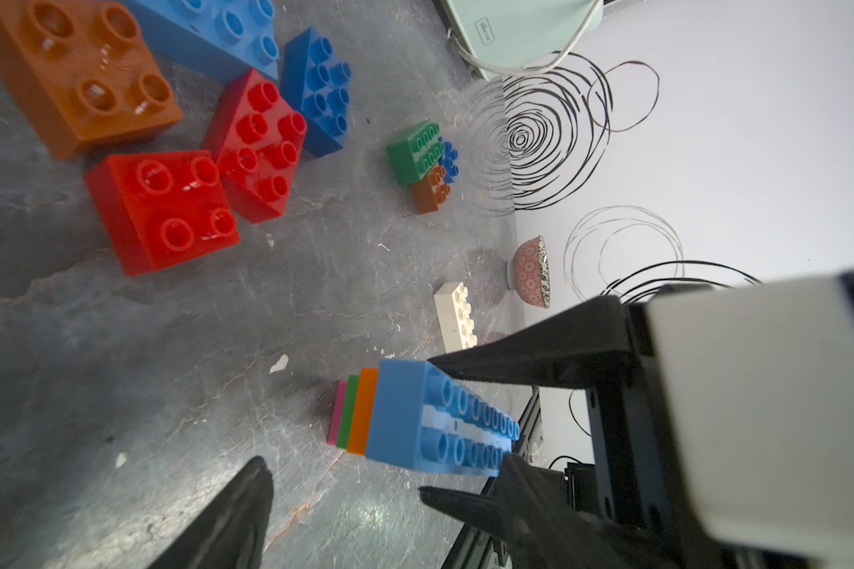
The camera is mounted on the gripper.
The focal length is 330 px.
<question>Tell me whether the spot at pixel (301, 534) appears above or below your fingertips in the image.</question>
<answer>below</answer>
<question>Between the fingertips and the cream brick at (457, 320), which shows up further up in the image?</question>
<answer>the cream brick at (457, 320)</answer>
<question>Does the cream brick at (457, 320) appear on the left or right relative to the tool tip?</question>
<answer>right</answer>
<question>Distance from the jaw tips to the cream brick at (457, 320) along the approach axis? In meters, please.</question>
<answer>0.192</answer>
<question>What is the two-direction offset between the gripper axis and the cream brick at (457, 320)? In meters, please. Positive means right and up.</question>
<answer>0.069, -0.084</answer>
